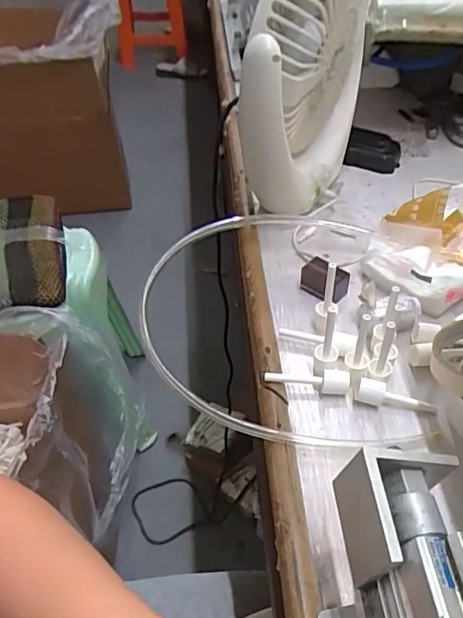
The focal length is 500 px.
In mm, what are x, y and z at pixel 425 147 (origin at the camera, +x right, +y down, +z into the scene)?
(248, -194, 659)

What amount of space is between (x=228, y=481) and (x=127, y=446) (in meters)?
0.303

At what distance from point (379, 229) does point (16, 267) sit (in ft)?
2.202

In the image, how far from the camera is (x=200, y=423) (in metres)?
1.111

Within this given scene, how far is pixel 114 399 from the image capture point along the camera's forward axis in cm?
87.2

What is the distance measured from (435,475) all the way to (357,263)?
0.265 metres

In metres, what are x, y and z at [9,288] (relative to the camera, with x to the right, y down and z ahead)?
(-0.354, -0.017, 0.915)

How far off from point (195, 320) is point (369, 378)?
1395 millimetres

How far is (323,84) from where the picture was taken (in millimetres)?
506

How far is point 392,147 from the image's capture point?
24.54 inches

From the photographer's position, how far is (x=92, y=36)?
1658 mm

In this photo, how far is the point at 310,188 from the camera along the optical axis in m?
0.556

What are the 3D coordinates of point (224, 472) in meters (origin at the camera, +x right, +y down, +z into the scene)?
(-0.013, 0.362, 1.059)

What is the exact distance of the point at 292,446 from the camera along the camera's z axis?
33.7 centimetres

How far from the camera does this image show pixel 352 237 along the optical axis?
520 mm

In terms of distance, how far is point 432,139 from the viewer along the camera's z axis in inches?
26.59

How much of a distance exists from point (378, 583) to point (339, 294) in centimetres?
29.0
